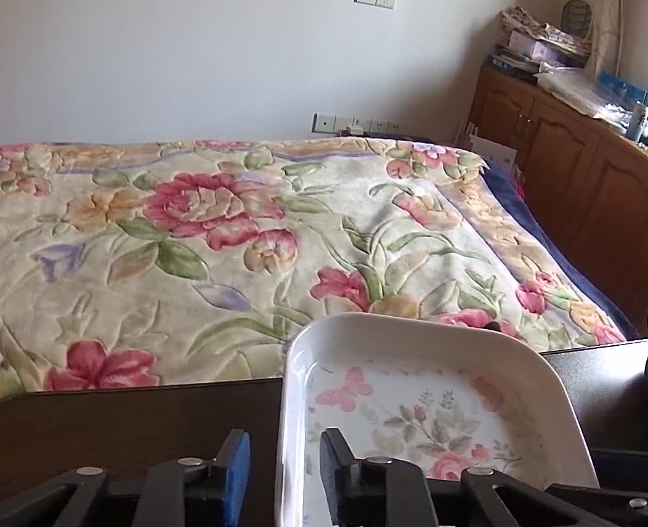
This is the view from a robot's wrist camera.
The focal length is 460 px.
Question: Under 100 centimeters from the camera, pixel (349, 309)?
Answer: yes

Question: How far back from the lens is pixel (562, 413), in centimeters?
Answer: about 20.2 centimeters

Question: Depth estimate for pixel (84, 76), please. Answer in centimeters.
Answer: about 145.0 centimeters

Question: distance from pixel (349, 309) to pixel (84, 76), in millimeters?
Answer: about 1417 millimeters

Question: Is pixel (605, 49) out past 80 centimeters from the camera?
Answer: yes

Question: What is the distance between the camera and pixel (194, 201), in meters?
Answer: about 0.845 meters

